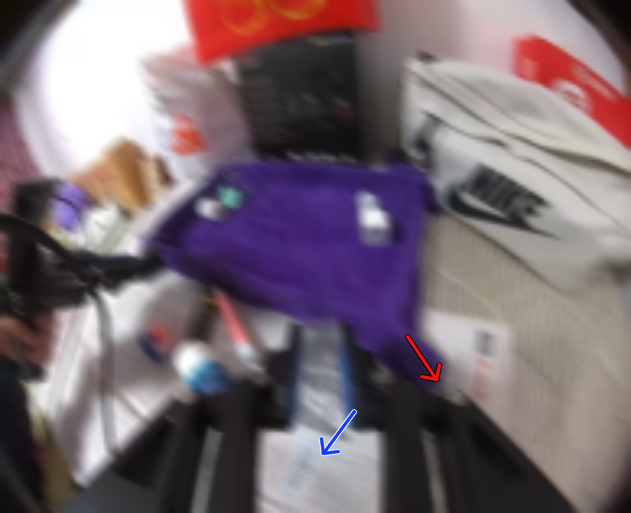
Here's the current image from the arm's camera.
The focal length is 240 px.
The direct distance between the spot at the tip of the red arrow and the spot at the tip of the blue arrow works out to 93 millimetres.
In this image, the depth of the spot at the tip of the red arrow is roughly 139 millimetres.
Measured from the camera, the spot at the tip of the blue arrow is 133 millimetres away.
